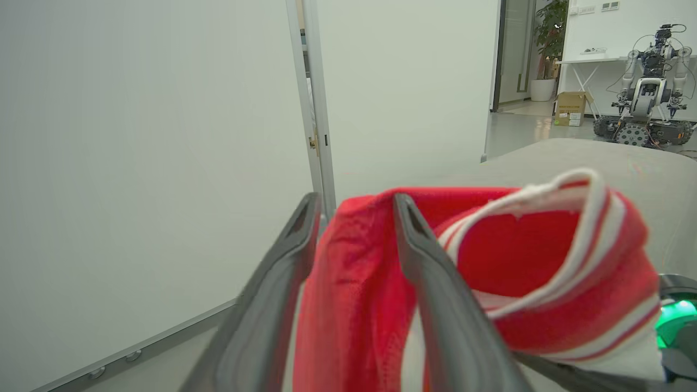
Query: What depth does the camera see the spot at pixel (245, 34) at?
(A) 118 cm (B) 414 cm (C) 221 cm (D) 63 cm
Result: (D) 63 cm
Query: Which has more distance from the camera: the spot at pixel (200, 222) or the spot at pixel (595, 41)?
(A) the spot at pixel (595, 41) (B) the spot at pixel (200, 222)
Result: (A) the spot at pixel (595, 41)
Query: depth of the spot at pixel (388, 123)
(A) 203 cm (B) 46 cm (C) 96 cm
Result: (C) 96 cm
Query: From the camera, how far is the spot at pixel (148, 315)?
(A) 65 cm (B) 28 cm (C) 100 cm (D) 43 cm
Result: (A) 65 cm
